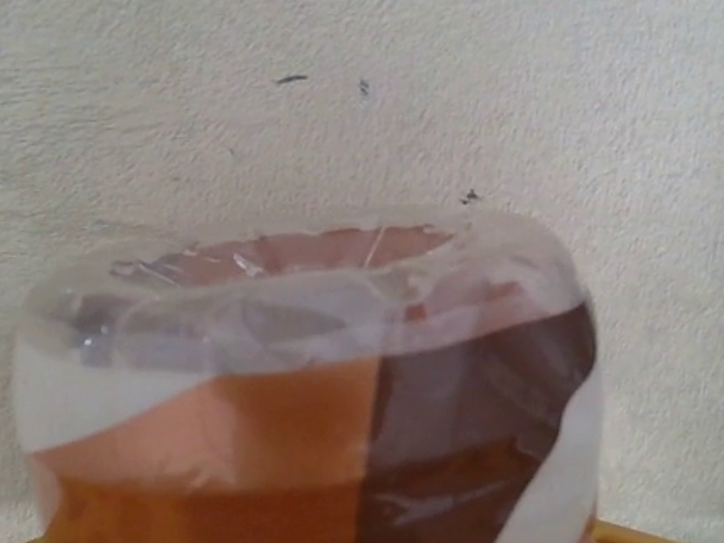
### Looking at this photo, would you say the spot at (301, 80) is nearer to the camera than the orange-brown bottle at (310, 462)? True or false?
false

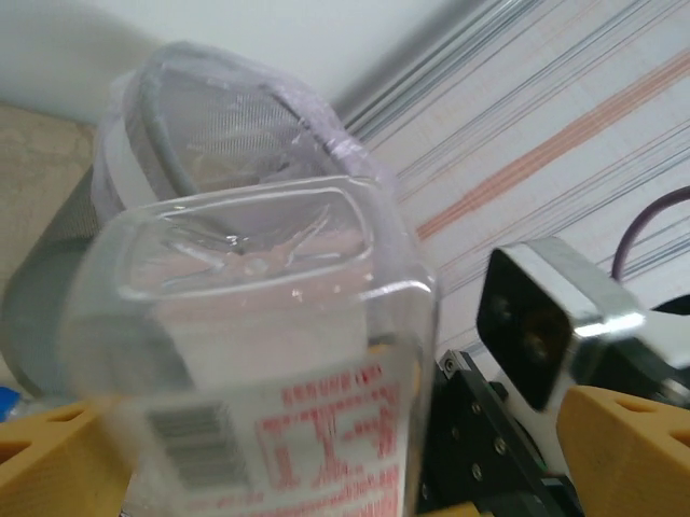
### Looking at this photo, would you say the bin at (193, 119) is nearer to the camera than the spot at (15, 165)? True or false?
true

